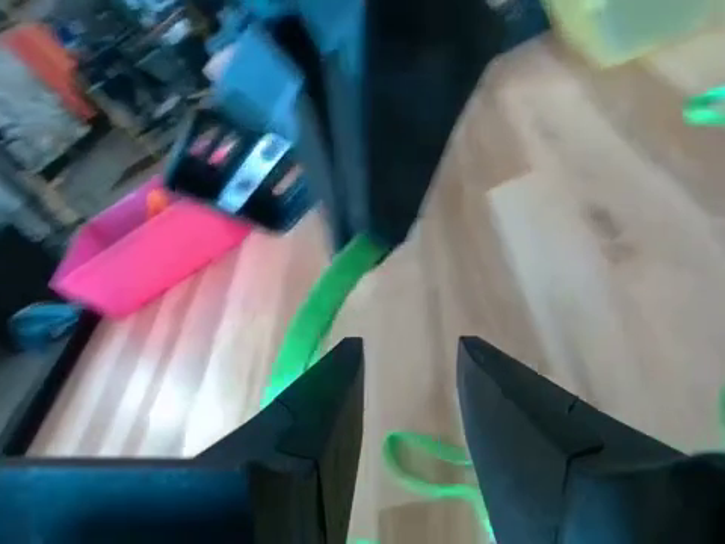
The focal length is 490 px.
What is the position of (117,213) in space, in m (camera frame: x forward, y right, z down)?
(0.533, -0.266, -0.063)

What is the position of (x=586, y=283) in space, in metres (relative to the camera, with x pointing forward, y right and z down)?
(0.234, 0.109, 0.006)

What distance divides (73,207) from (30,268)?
1.30 meters

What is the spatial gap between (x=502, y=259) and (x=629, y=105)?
143mm

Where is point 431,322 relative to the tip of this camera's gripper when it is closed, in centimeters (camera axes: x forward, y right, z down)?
(16.0, 2.6, 0.8)

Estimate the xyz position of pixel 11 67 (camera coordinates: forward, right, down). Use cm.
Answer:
(418.7, -298.1, -173.8)

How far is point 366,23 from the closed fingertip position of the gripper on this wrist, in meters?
0.08

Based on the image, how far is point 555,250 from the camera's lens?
25.9 centimetres

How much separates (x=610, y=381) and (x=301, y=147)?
0.15 meters

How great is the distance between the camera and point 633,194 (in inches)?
10.15

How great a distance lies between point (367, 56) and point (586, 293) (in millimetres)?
171

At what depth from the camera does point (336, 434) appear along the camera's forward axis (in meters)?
0.07

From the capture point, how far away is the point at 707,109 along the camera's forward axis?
0.885ft

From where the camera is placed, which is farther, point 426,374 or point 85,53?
point 85,53

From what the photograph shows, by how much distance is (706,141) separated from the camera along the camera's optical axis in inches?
10.10

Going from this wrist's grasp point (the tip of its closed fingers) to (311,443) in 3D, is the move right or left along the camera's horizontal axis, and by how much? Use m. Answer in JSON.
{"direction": "left", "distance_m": 0.018}

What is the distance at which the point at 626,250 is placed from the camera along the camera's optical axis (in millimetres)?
236

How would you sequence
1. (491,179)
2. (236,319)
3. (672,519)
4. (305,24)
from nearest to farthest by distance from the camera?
(672,519) < (305,24) < (491,179) < (236,319)

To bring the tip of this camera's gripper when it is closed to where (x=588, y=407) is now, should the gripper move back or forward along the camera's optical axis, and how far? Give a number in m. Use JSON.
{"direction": "back", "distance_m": 0.038}

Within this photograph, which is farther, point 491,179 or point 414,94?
point 491,179

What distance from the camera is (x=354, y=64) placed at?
10.9 centimetres

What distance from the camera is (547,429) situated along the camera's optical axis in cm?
6.5

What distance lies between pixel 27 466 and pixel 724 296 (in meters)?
0.23

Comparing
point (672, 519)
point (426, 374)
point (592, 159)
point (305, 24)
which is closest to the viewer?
point (672, 519)

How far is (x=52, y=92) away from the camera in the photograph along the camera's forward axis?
4.45 metres

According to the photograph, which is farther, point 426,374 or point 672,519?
point 426,374
